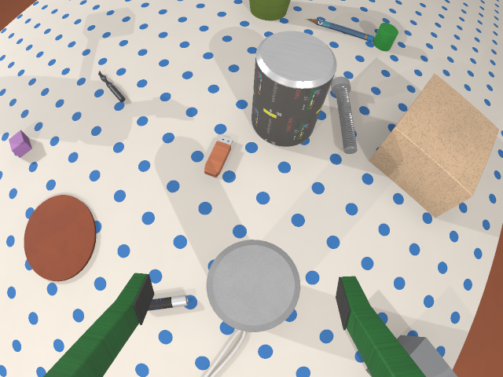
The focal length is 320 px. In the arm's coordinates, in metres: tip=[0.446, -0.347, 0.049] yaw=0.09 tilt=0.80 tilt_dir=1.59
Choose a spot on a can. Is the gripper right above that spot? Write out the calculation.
Can: at (253, 286)
Spot straight below the gripper: (242, 293)
Gap right in the image ≈ 0.005 m
Gap up in the image ≈ 0.005 m
Image right, in the arm's axes = (cos(yaw), sin(yaw)) = (cos(0.09), sin(0.09)) = (0.996, 0.090)
Image up, in the arm's axes = (-sin(yaw), cos(yaw)) = (-0.090, 0.996)
Move = gap right · image right + gap up · image up = 0.005 · (0.996, 0.090) + 0.005 · (-0.090, 0.996) = (0.005, 0.005) m
Goal = tip + move = (0.446, -0.347) + (0.005, 0.005) = (0.451, -0.342) m
Distance to move = √(0.005² + 0.005²) = 0.007 m
Lined up (within 0.02 m)? 0.007 < 0.02, so yes
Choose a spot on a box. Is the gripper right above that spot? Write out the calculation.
Box: at (438, 148)
Spot straight below the gripper: (242, 293)
Gap right in the image ≈ 0.188 m
Gap up in the image ≈ 0.135 m
Image right, in the arm's axes = (cos(yaw), sin(yaw)) = (cos(0.09), sin(0.09)) = (0.996, 0.090)
Image up, in the arm's axes = (-sin(yaw), cos(yaw)) = (-0.090, 0.996)
Move = gap right · image right + gap up · image up = 0.188 · (0.996, 0.090) + 0.135 · (-0.090, 0.996) = (0.175, 0.151) m
Goal = tip + move = (0.446, -0.347) + (0.175, 0.151) = (0.621, -0.196) m
Distance to move = √(0.175² + 0.151²) = 0.231 m
Lined up (within 0.02 m)? 0.231 ≥ 0.02, so no
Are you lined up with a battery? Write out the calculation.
Battery: at (168, 302)
Spot straight below the gripper: (242, 293)
Gap right in the image ≈ -0.069 m
Gap up in the image ≈ -0.007 m
Image right, in the arm's axes = (cos(yaw), sin(yaw)) = (cos(0.09), sin(0.09)) = (0.996, 0.090)
Image up, in the arm's axes = (-sin(yaw), cos(yaw)) = (-0.090, 0.996)
Move = gap right · image right + gap up · image up = -0.069 · (0.996, 0.090) + (-0.007) · (-0.090, 0.996) = (-0.068, -0.013) m
Goal = tip + move = (0.446, -0.347) + (-0.068, -0.013) = (0.378, -0.360) m
Distance to move = √((-0.068)² + (-0.013)²) = 0.069 m
Lined up (within 0.02 m)? 0.069 ≥ 0.02, so no
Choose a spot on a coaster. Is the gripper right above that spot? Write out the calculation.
Coaster: at (60, 238)
Spot straight below the gripper: (242, 293)
Gap right in the image ≈ -0.199 m
Gap up in the image ≈ 0.048 m
Image right, in the arm's axes = (cos(yaw), sin(yaw)) = (cos(0.09), sin(0.09)) = (0.996, 0.090)
Image up, in the arm's axes = (-sin(yaw), cos(yaw)) = (-0.090, 0.996)
Move = gap right · image right + gap up · image up = -0.199 · (0.996, 0.090) + 0.048 · (-0.090, 0.996) = (-0.203, 0.030) m
Goal = tip + move = (0.446, -0.347) + (-0.203, 0.030) = (0.243, -0.317) m
Distance to move = √((-0.203)² + 0.030²) = 0.205 m
Lined up (within 0.02 m)? 0.205 ≥ 0.02, so no
